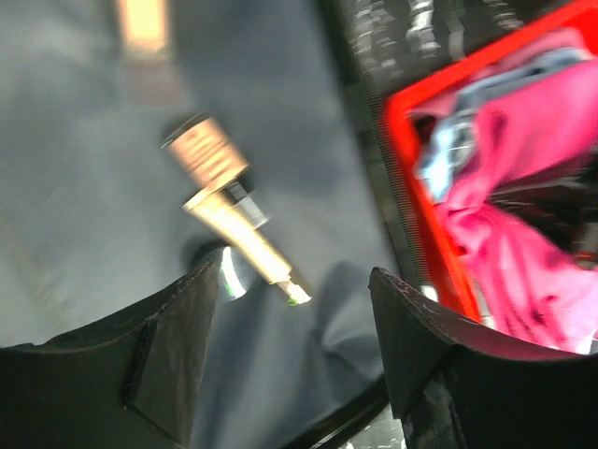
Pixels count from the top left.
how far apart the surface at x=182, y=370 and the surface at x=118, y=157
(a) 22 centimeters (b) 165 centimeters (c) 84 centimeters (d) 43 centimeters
a
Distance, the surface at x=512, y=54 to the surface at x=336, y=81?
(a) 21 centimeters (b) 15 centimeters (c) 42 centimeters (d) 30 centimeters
a
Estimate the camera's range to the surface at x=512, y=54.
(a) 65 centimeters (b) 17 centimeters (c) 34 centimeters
c
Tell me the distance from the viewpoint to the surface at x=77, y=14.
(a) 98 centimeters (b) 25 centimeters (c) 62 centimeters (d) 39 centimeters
b
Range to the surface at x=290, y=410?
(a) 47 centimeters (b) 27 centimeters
b
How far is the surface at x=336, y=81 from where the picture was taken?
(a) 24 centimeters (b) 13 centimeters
a
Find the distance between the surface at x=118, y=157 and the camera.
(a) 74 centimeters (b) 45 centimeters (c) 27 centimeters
c
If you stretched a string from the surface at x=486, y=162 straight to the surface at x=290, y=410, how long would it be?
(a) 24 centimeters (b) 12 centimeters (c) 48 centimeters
a
